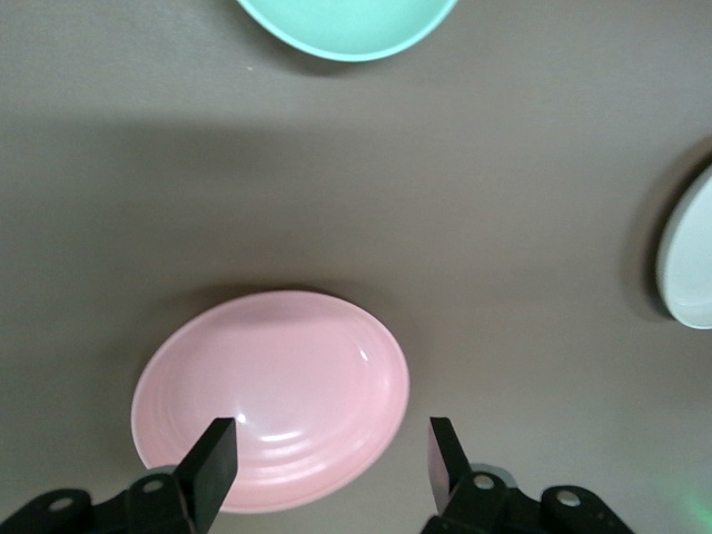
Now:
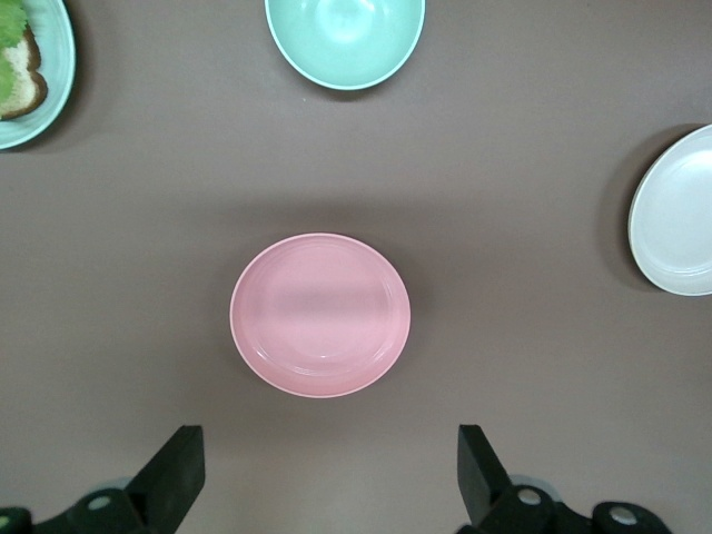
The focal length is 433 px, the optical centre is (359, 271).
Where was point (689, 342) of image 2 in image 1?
[686, 369]
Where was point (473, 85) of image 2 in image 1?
[509, 62]
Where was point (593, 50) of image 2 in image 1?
[661, 22]
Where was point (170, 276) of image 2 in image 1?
[16, 369]
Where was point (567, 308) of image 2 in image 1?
[580, 349]
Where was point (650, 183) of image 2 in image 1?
[693, 202]
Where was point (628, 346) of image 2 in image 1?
[631, 381]
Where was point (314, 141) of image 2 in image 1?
[268, 141]
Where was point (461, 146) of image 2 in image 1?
[484, 152]
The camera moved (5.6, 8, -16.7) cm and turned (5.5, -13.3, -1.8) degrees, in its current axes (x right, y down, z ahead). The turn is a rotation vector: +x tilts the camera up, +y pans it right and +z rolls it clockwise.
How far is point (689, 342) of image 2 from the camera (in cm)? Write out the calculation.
Match in image 1: (686, 369)
Lens distortion: small
Corrected for the turn = (686, 369) rotated by (-5.5, 13.3, 1.8) degrees = (893, 461)
Shift in x = 893 − 689 = 204 px
Pixels from centre = 893 − 359 = 534 px
Depth = (focal length × move right − pixels from centre × move ahead) / shift = (433 × 5.6 − 534 × (-16.7)) / 204 = (2424.8 − (-8917.8)) / 204 = 11342.6 / 204 = 55.6 cm
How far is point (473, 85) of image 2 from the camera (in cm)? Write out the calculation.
Match in image 1: (509, 62)
Lens distortion: small
Corrected for the turn = (509, 62) rotated by (-5.5, 13.3, 1.8) degrees = (631, 97)
Shift in x = 631 − 473 = 158 px
Pixels from centre = 631 − 359 = 272 px
Depth = (focal length × move right − pixels from centre × move ahead) / shift = (433 × 5.6 − 272 × (-16.7)) / 158 = (2424.8 − (-4542.4)) / 158 = 6967.2 / 158 = 44.1 cm
